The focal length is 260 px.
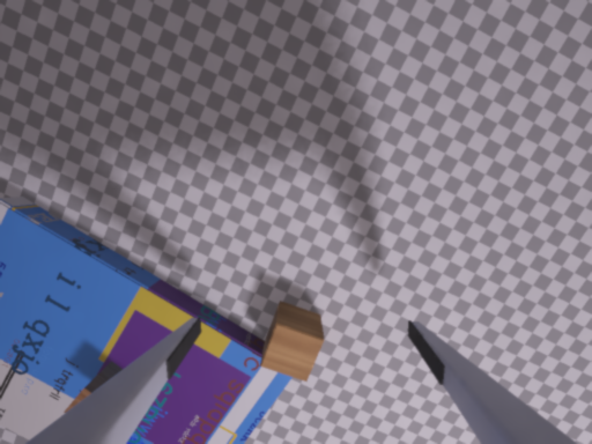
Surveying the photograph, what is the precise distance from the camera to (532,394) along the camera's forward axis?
0.564ft

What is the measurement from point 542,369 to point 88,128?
31.4 centimetres

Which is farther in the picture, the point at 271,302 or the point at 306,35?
the point at 271,302

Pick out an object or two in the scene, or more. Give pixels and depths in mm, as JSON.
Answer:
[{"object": "book", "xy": [116, 319], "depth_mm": 151}, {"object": "block", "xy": [293, 341], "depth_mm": 138}]

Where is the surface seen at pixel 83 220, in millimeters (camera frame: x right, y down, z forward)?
(-127, -1, 157)

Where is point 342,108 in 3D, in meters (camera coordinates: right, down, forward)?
(0.026, -0.063, 0.145)

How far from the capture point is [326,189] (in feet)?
0.50

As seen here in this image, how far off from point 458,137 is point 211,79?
14.1 cm

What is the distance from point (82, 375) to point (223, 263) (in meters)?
0.11

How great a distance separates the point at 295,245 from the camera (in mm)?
158

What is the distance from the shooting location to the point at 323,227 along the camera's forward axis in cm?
15.6

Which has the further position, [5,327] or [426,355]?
[5,327]

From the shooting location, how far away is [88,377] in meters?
0.16

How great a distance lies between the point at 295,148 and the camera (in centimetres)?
14.9

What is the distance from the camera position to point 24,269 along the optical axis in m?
0.15

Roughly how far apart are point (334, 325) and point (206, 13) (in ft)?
0.63

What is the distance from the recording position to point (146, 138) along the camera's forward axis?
5.85 inches
